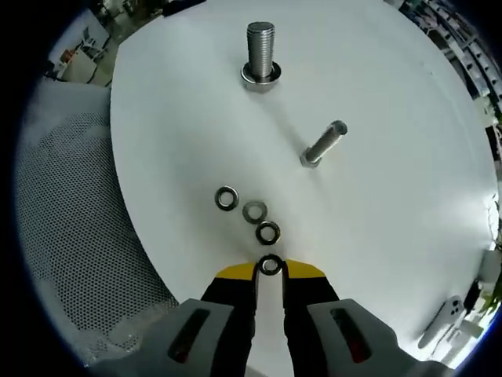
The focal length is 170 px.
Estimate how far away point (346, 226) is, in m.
0.13
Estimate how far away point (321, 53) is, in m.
0.15
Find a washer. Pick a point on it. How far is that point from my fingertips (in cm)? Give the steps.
Where the fingertips would meet: pixel (277, 256), depth ≈ 12.8 cm
Washer: pixel (225, 207), depth ≈ 13.0 cm
Ahead = object depth - fingertip depth = 13.0 - 12.8 = 0.2 cm
Right of the fingertips ≈ -4.2 cm
Down from the fingertips ≈ -4.0 cm
Total distance = √(ahead² + right² + down²) = √(0.2² + (-4.2)² + (-4.0)²) = 5.8 cm
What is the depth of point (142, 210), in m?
0.13
